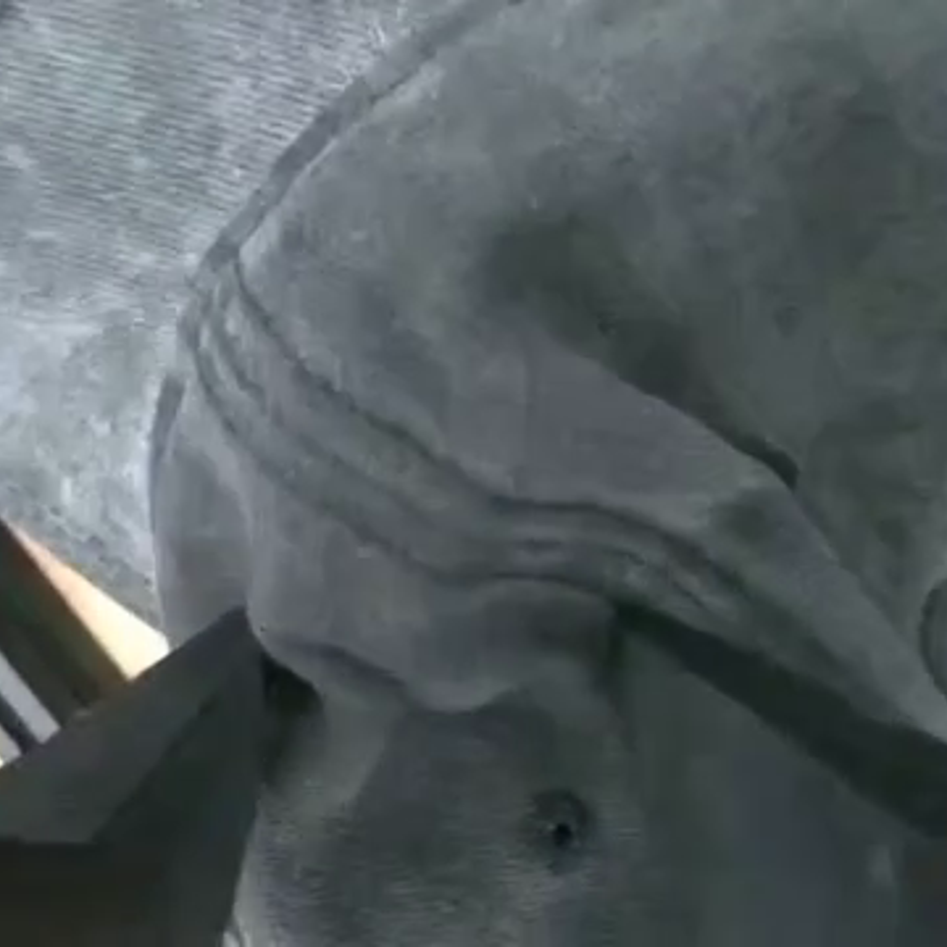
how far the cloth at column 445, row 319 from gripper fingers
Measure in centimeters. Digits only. 4.3
